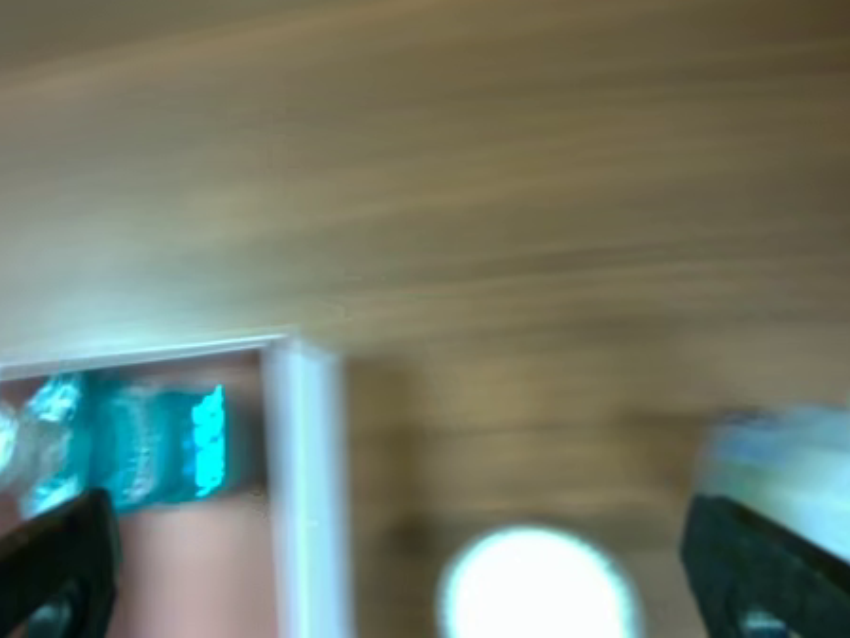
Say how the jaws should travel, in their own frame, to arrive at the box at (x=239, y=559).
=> left: 11.8cm, down: 25.3cm, forward: 22.1cm
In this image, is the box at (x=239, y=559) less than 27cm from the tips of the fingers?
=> no
